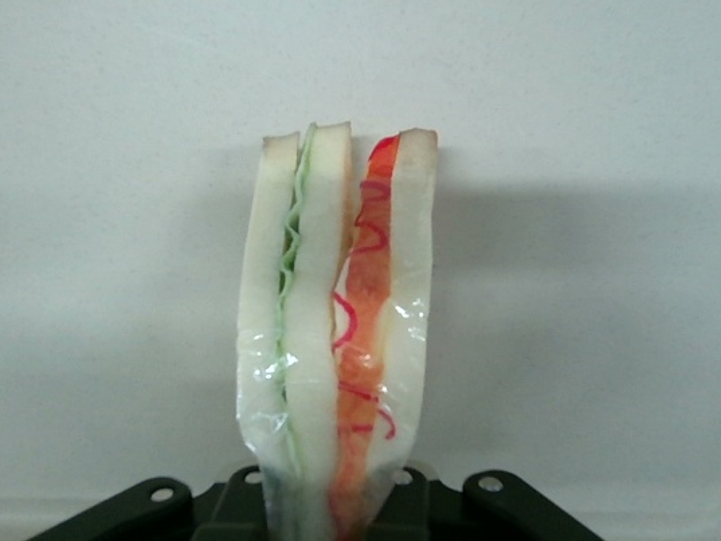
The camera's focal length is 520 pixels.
measured depth of the sandwich @ x=339, y=344 (mm) ... 111
the tray @ x=608, y=141 depth (from camera) (mm) ... 171
greater camera distance (the spot at pixel x=367, y=30, the spot at pixel x=148, y=463) ... spot at pixel x=148, y=463
distance camera to the spot at pixel x=19, y=316 (mm) ... 195
lens-to-spot at pixel x=408, y=66 distance (mm) ... 168
depth reading for the spot at pixel x=477, y=282 (mm) ... 184
estimated 3D distance, the spot at pixel x=477, y=282 to the sandwich @ x=339, y=344 (mm) ... 87
